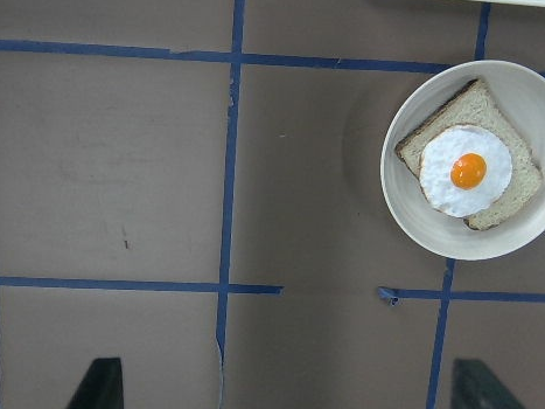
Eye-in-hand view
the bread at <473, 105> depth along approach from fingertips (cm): 37.6
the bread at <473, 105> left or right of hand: right
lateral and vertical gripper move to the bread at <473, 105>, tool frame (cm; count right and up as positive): 21.3, 8.8
